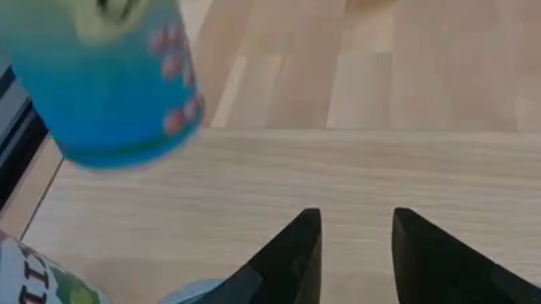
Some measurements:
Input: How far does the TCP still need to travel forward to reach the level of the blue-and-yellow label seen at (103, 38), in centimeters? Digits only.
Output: 5.6
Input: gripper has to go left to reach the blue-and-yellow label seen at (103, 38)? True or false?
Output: True
